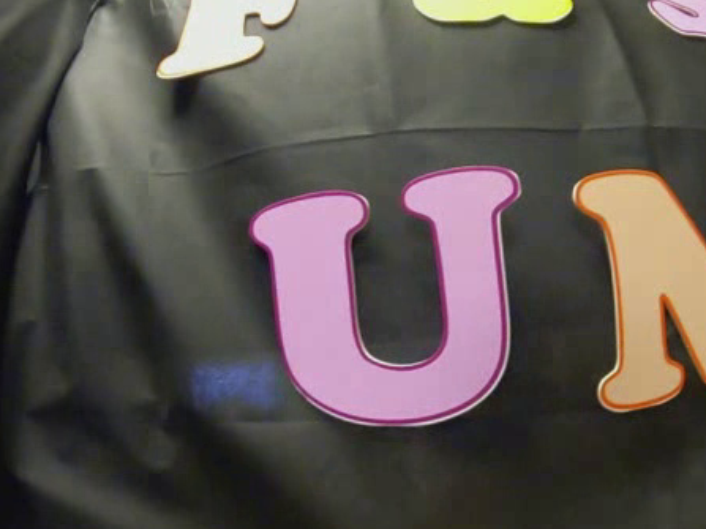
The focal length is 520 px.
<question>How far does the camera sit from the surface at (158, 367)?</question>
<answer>I'd estimate 0.615 metres.</answer>
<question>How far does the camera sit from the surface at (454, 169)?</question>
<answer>I'd estimate 0.560 metres.</answer>
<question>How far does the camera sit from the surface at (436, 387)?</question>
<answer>I'd estimate 0.541 metres.</answer>
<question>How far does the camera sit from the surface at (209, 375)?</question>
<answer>I'd estimate 0.604 metres.</answer>
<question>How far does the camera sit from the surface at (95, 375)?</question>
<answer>I'd estimate 0.604 metres.</answer>
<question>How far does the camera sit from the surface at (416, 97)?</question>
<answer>I'd estimate 0.621 metres.</answer>
